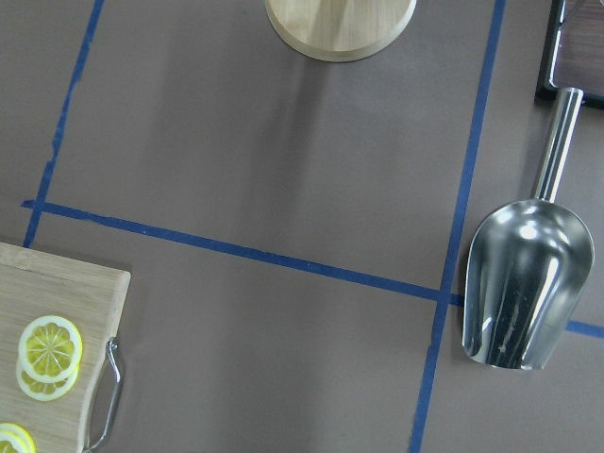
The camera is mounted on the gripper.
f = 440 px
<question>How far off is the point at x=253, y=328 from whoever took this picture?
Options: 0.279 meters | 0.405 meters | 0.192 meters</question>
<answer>0.405 meters</answer>
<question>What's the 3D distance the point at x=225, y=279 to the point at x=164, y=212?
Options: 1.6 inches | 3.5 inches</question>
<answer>3.5 inches</answer>
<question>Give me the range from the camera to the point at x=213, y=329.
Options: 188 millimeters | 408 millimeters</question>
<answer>408 millimeters</answer>
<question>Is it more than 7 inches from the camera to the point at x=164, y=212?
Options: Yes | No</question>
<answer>Yes</answer>
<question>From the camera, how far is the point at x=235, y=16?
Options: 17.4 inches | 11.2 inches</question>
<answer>17.4 inches</answer>
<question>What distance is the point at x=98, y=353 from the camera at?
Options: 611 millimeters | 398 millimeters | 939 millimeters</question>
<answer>398 millimeters</answer>
